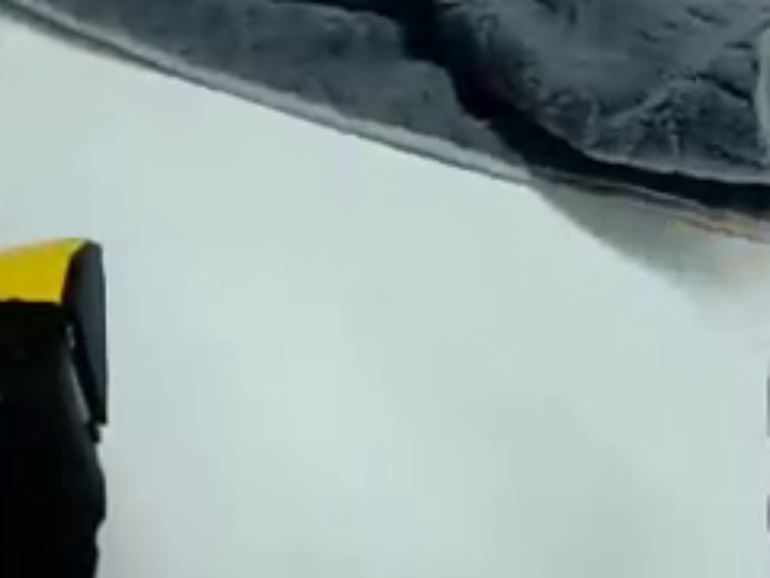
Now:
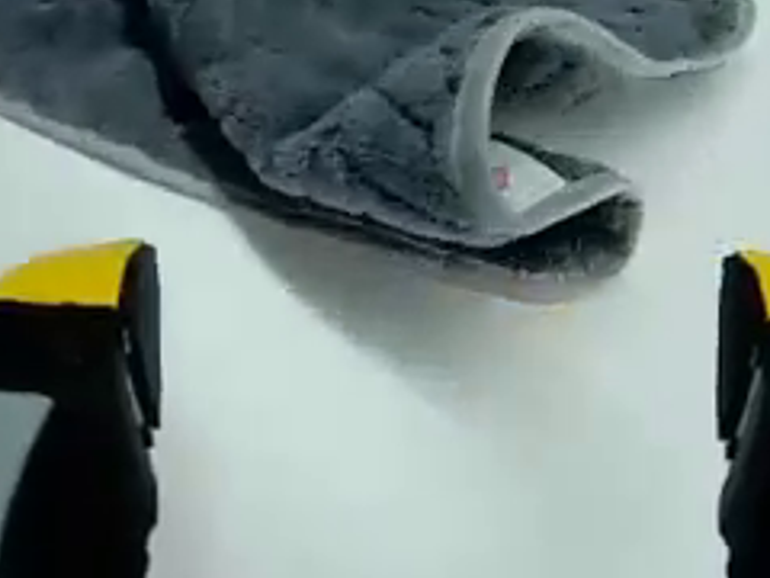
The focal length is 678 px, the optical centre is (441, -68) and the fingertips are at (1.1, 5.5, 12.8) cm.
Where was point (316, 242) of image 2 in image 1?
[610, 205]
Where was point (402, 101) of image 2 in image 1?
[722, 79]
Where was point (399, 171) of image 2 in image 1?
[726, 130]
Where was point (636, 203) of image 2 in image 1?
out of view
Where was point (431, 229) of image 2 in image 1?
[737, 173]
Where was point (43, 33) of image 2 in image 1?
[329, 47]
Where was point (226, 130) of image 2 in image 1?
[542, 119]
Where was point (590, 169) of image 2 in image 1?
out of view
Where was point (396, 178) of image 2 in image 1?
[722, 135]
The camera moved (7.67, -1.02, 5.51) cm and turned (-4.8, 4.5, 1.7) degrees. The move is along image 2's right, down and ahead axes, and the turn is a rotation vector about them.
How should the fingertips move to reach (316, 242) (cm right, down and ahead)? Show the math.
Same point in image 1: (610, 205)
Lens distortion: too large to triangulate
Estimated depth ≈ 16.8 cm
Right of the camera ≈ -3.4 cm
Down from the camera ≈ 8.4 cm
Offset = (right, down, depth) − fingertips = (-3.4, 8.4, 16.8) − (1.1, 5.5, 12.8) = (-4.5, 2.9, 4.0) cm
Is that point where the fingertips would close? no
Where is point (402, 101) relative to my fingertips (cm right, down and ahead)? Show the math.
Same point in image 1: (722, 79)
Lens distortion: too large to triangulate
Estimated depth ≈ 14.0 cm
Right of the camera = (x − centre x) × depth / focal length = (402 − 441) × 14.0 / 678 = -0.8 cm
Down from the camera = (y − centre y) × depth / focal length = (101 − (-68)) × 14.0 / 678 = 3.5 cm
Offset = (right, down, depth) − fingertips = (-0.8, 3.5, 14.0) − (1.1, 5.5, 12.8) = (-1.9, -2.0, 1.2) cm
Is that point where the fingertips would close? no
